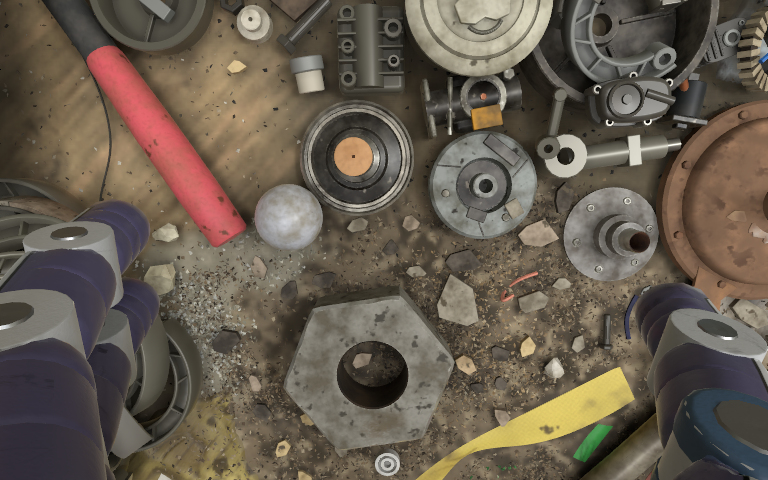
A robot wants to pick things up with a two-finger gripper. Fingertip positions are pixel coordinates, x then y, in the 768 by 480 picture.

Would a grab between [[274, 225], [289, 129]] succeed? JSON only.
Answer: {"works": false, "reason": "finger_hits_object"}

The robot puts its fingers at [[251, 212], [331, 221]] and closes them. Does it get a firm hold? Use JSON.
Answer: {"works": true}

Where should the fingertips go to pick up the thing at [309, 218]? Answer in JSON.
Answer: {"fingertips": [[273, 175], [308, 257]]}

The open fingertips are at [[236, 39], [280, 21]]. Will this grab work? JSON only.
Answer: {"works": true}

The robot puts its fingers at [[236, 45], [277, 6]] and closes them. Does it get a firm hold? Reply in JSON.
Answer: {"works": true}

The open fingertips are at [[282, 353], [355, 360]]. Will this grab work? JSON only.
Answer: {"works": true}

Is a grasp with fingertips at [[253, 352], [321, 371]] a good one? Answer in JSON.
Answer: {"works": false, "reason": "finger_hits_object"}

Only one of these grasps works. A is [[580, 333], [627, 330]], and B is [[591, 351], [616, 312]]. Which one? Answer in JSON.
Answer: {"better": "A", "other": "slips"}

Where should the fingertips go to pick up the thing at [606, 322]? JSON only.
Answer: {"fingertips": [[591, 330], [618, 329]]}

